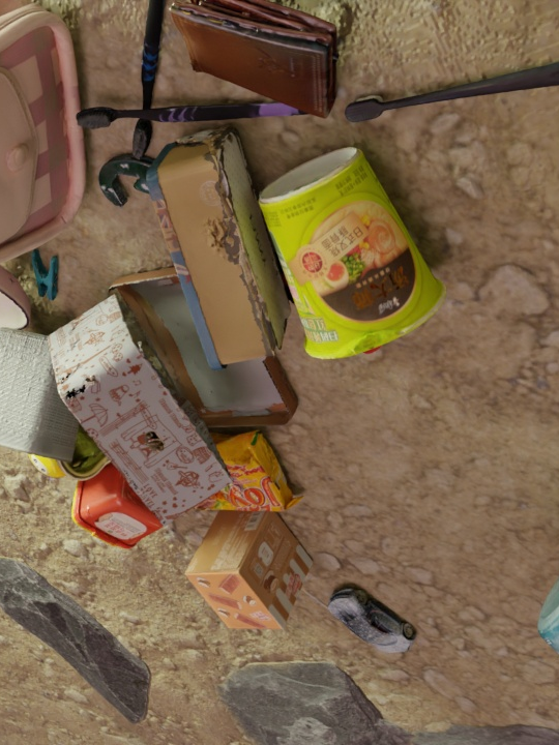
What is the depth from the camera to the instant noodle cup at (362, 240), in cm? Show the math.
Opposite edges: (301, 164), (387, 344)
Physical size across the view ~ 14.4 cm
Apparent size = sqrt((387 - 301)**2 + (344 - 164)**2) = 199 px
Focal length ~ 950 px
Depth = focal length * physical size / apparent size = 950 * 14.4 / 199 = 68.7 cm
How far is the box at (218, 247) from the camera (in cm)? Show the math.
Opposite edges: (184, 137), (255, 359)
Physical size across the view ~ 17.8 cm
Apparent size = sqrt((255 - 184)**2 + (359 - 137)**2) = 233 px
Depth = focal length * physical size / apparent size = 950 * 17.8 / 233 = 72.6 cm
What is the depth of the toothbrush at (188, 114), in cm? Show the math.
Opposite edges: (76, 118), (289, 105)
Physical size across the view ~ 15.7 cm
Apparent size = sqrt((289 - 76)**2 + (118 - 105)**2) = 213 px
Depth = focal length * physical size / apparent size = 950 * 15.7 / 213 = 70.0 cm
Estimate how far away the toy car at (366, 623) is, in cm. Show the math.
Opposite edges: (333, 592), (409, 648)
Physical size across the view ~ 10.4 cm
Apparent size = sqrt((409 - 333)**2 + (648 - 592)**2) = 94 px
Depth = focal length * physical size / apparent size = 950 * 10.4 / 94 = 105.1 cm
